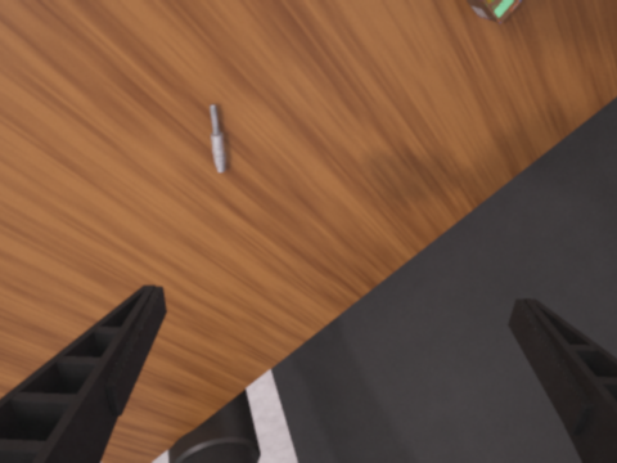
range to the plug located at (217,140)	10.4 inches
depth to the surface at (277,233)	12.9 inches
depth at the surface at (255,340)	15.2 inches
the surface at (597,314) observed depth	22.5 inches
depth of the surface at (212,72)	9.8 inches
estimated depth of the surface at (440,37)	11.0 inches
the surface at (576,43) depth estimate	12.3 inches
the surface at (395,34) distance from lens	10.6 inches
